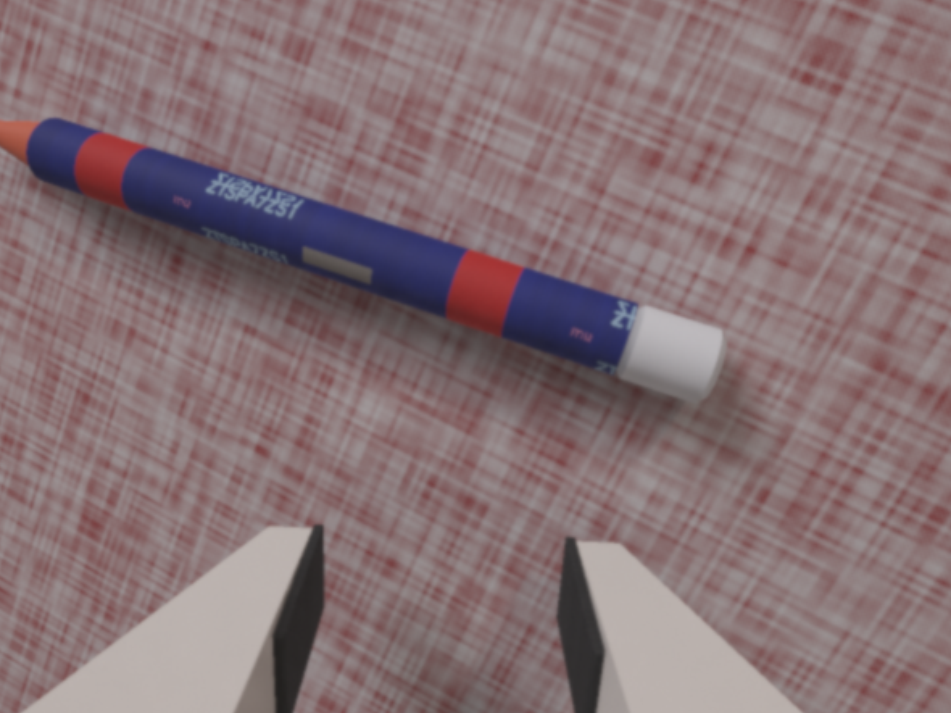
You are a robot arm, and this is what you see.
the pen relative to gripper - 0.9 cm to the left, 4.3 cm up, 0.8 cm forward
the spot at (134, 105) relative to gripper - 4.9 cm to the left, 6.2 cm up, 3.1 cm forward
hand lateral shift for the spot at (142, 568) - 5.3 cm to the left
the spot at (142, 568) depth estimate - 11.8 cm
